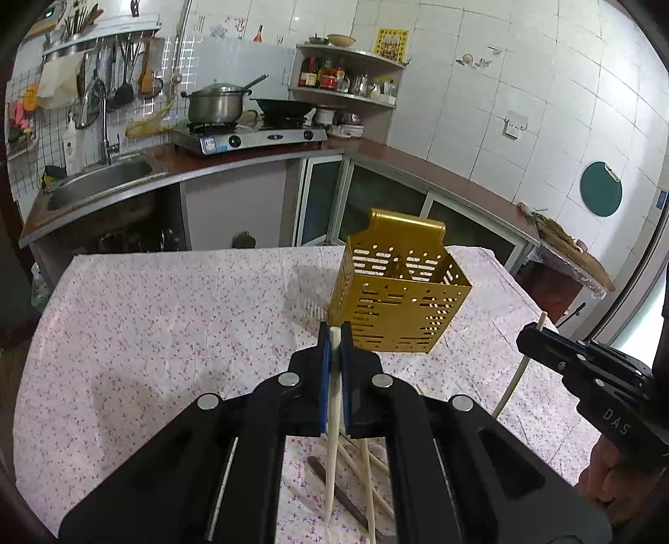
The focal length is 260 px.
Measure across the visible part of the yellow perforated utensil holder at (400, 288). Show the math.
Real size ≈ 18.4 cm
Edges: (384, 351), (422, 218)
Apparent size = √((422 - 384)² + (351 - 218)²) = 138 px
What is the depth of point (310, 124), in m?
1.58
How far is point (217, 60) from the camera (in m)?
0.94
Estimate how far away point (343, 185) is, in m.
1.44
